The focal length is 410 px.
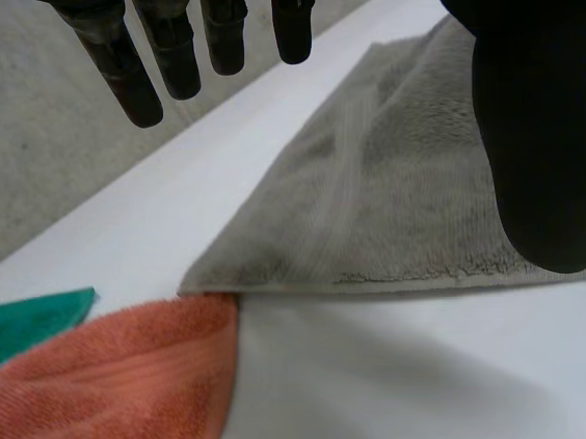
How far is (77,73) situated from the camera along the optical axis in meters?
0.546

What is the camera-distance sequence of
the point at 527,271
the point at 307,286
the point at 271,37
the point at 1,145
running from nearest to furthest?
the point at 527,271 → the point at 307,286 → the point at 1,145 → the point at 271,37

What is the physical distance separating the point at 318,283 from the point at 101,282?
0.207 meters

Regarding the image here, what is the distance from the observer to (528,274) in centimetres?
16.7

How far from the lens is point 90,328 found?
0.219 m

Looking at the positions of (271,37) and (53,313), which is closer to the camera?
(53,313)

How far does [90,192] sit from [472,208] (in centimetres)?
53.7

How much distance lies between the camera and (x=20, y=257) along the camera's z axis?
19.92 inches

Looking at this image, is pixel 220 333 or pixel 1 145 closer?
pixel 220 333

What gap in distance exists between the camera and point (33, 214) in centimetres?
54.9

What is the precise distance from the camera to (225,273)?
0.817ft

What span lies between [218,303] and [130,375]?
5.5 cm

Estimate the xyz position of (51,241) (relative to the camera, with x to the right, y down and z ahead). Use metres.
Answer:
(-0.292, 0.026, 0.500)

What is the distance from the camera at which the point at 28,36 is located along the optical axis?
507mm

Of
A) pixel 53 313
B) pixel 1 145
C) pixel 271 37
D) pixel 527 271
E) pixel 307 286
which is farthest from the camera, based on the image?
pixel 271 37

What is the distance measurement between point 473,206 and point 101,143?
0.533 meters

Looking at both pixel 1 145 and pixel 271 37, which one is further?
pixel 271 37

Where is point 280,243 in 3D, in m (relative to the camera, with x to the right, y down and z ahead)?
(-0.008, 0.015, 0.252)

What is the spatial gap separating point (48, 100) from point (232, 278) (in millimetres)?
446

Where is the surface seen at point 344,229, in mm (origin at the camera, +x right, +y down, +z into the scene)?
(30, 6, 234)

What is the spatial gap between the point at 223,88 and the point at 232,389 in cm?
57.6

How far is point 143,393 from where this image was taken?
0.187 meters

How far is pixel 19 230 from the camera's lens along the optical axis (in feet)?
1.782
